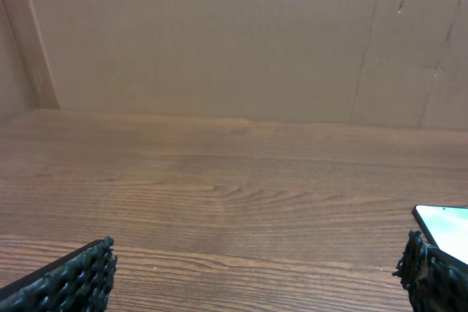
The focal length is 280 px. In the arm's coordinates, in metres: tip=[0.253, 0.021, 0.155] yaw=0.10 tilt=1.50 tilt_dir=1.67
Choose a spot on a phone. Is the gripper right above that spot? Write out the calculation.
Phone: pixel (456, 230)
Spot straight below the gripper: below the image
Offset right in the image ≈ 0.248 m
Offset up in the image ≈ 0.173 m
Image right, in the arm's axes = (cos(yaw), sin(yaw)) = (cos(0.10), sin(0.10)) = (0.995, 0.100)
Image up, in the arm's axes = (-sin(yaw), cos(yaw)) = (-0.100, 0.995)
Move = offset right · image right + offset up · image up = 0.248 · (0.995, 0.100) + 0.173 · (-0.100, 0.995) = (0.229, 0.197) m
Goal = tip + move = (0.253, 0.021) + (0.229, 0.197) = (0.482, 0.218) m
Distance to move = √(0.229² + 0.197²) = 0.302 m
Lined up (within 0.02 m)? 0.302 ≥ 0.02, so no
